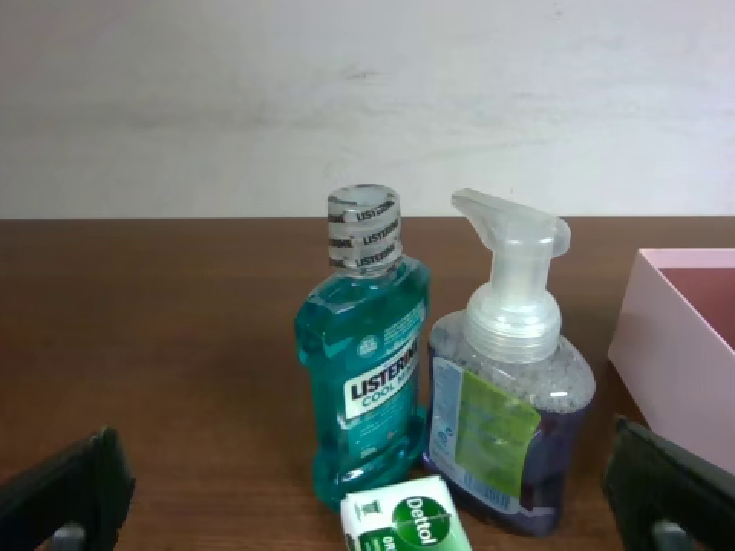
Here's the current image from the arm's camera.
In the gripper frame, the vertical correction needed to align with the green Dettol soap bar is fourteen centimetres down.
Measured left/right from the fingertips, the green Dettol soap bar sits two centimetres to the right.
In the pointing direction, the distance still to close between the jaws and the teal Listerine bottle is eleven centimetres.
